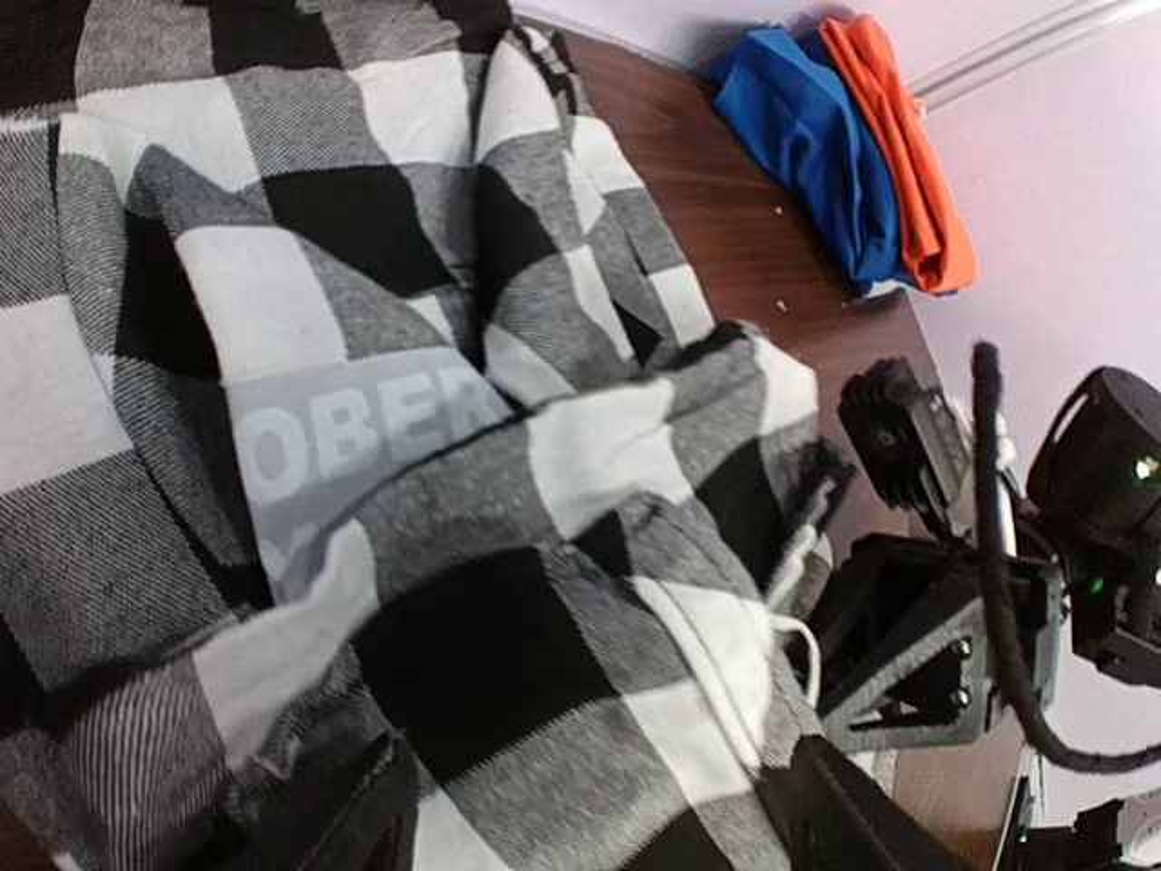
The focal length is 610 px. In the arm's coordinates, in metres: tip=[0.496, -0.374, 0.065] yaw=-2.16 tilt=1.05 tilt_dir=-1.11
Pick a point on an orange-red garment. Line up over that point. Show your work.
Orange-red garment: at (936, 253)
Where the gripper would land: (474, 753)
Gap right in the image ≈ 0.263 m
Gap up in the image ≈ 0.273 m
Image right, in the arm's axes = (cos(yaw), sin(yaw)) = (cos(-2.16), sin(-2.16)) = (-0.556, -0.831)
Image up, in the arm's axes = (-sin(yaw), cos(yaw)) = (0.831, -0.556)
Move = gap right × image right + gap up × image up = 0.263 × (-0.556, -0.831) + 0.273 × (0.831, -0.556) = (0.081, -0.370) m
Goal = tip + move = (0.496, -0.374) + (0.081, -0.370) = (0.577, -0.744) m
Length of the move = √(0.081² + (-0.370)²) = 0.379 m
Lined up to begin with (within 0.02 m)? 0.379 ≥ 0.02, so no
